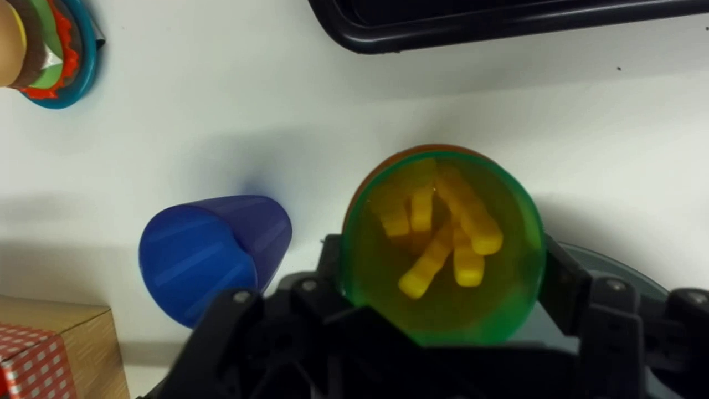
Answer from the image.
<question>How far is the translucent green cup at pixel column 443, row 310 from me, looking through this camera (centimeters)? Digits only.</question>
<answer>17.7</answer>
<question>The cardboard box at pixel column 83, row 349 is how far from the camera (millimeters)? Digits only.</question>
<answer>339</answer>
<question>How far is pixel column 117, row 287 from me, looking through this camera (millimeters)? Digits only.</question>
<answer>367</answer>
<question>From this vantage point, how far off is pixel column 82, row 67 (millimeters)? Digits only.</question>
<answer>302</answer>
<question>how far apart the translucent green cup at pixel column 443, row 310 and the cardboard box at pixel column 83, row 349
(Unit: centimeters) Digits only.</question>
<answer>32.0</answer>
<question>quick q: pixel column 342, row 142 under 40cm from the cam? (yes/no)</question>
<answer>Yes</answer>
